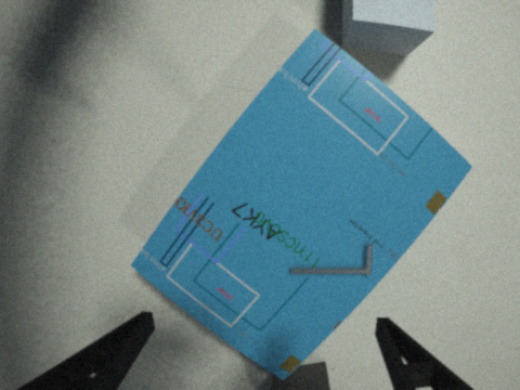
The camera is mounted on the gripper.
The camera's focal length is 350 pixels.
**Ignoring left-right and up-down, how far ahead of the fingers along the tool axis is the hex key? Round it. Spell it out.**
Nine centimetres.

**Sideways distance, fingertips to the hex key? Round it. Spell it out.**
Right by three centimetres.

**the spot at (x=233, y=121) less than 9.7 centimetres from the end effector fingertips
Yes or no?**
No.

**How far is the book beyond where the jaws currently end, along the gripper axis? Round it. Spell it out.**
Nine centimetres.

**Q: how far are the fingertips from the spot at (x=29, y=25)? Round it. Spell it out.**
Twenty-nine centimetres.

